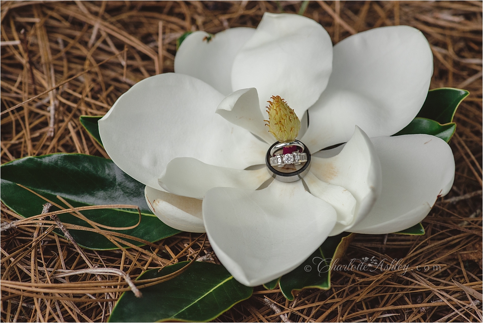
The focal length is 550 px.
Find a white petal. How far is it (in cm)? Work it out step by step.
Pixel: (173, 128)
Opposite edges: (99, 121), (267, 145)
Apparent span = √((267 - 99)² + (145 - 121)²) = 170 px
Real span ≈ 9.0 cm
Distance from the camera = focal length × real span / apparent span = 550 × 9.0 / 170 = 29.1 cm
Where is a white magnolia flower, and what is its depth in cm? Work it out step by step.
Pixel: (229, 150)
Opposite edges: (106, 150), (439, 138)
Apparent span = √((439 - 106)² + (150 - 138)²) = 333 px
Real span ≈ 17.4 cm
Distance from the camera = focal length × real span / apparent span = 550 × 17.4 / 333 = 28.7 cm
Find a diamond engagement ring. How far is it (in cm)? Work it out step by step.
Pixel: (288, 159)
Opposite edges: (265, 163), (310, 160)
Apparent span = √((310 - 265)² + (163 - 160)²) = 45 px
Real span ≈ 2.3 cm
Distance from the camera = focal length × real span / apparent span = 550 × 2.3 / 45 = 28.1 cm
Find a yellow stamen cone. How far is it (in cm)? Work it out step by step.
Pixel: (282, 120)
Opposite edges: (273, 96), (290, 141)
Apparent span = √((290 - 273)² + (141 - 96)²) = 48 px
Real span ≈ 2.4 cm
Distance from the camera = focal length × real span / apparent span = 550 × 2.4 / 48 = 27.5 cm
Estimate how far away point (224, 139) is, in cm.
30.0
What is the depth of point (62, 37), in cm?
39.2
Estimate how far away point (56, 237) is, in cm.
29.3
